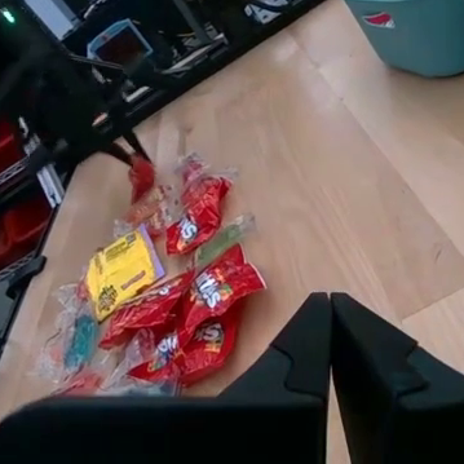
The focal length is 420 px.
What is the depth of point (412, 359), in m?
0.07
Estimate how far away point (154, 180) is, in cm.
50.0
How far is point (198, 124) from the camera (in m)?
0.56
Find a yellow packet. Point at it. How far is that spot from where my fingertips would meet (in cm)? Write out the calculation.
Where the fingertips would meet: at (330, 306), depth: about 10.9 cm
Yellow packet: at (126, 269), depth: about 38.0 cm
Forward = object depth - fingertip depth = 38.0 - 10.9 = 27.1 cm
Right of the fingertips: about -16.0 cm
Down from the fingertips: about 1.3 cm
Total distance = sqrt(forward^2 + right^2 + down^2) = sqrt(27.1^2 + (-16.0)^2 + 1.3^2) = 31.5 cm
